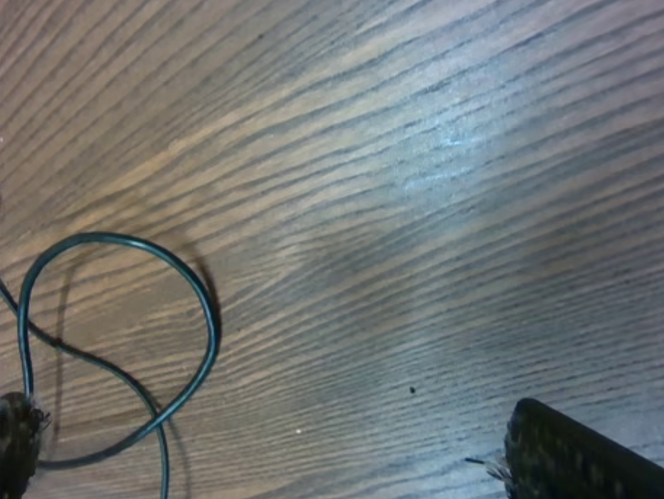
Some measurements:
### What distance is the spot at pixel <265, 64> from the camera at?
approximately 18.9 cm

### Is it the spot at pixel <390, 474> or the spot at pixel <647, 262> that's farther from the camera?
the spot at pixel <390, 474>

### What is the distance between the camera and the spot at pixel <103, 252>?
approximately 23.1 cm

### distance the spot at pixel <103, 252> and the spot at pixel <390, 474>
approximately 17.2 cm

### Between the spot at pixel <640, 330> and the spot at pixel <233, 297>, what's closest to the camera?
the spot at pixel <640, 330>

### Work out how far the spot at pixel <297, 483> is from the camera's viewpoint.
approximately 22.0 cm

